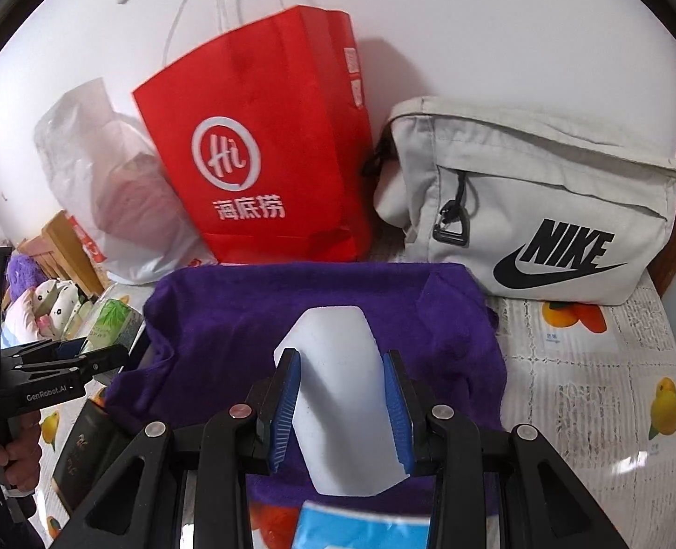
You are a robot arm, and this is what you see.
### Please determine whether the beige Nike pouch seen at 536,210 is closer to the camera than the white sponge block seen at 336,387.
nope

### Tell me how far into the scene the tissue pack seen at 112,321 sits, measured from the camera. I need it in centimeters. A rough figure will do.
19 centimeters

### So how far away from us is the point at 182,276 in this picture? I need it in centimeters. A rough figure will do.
33 centimeters

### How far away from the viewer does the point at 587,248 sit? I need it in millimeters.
177 millimeters

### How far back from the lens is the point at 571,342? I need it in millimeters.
200 millimeters

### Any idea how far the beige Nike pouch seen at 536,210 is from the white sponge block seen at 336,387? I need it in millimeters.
201 millimeters

